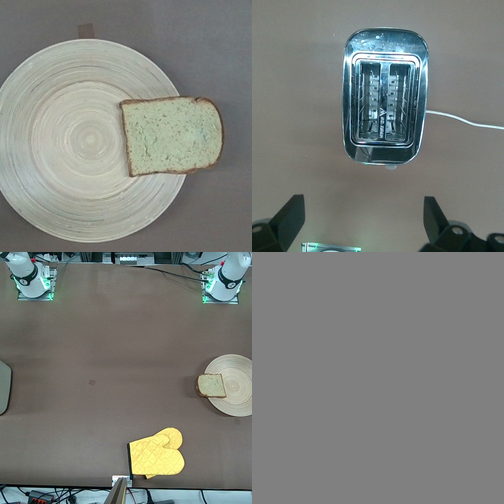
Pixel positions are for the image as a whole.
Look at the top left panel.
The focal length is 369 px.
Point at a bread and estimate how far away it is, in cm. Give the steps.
Pixel: (174, 136)
Edges: (126, 138), (223, 132)
Apparent size = sqrt((223 - 126)^2 + (138 - 132)^2) = 97 px
True size: about 13.9 cm
Depth = focal length * true size / apparent size = 369 * 13.9 / 97 = 52.9 cm
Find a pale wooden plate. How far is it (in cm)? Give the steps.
Pixel: (62, 153)
Edges: (75, 40), (93, 242)
Apparent size = sqrt((93 - 75)^2 + (242 - 40)^2) = 203 px
True size: about 30.5 cm
Depth = focal length * true size / apparent size = 369 * 30.5 / 203 = 55.4 cm
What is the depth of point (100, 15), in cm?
55.6
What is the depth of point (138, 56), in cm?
53.2
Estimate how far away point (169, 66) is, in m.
0.566
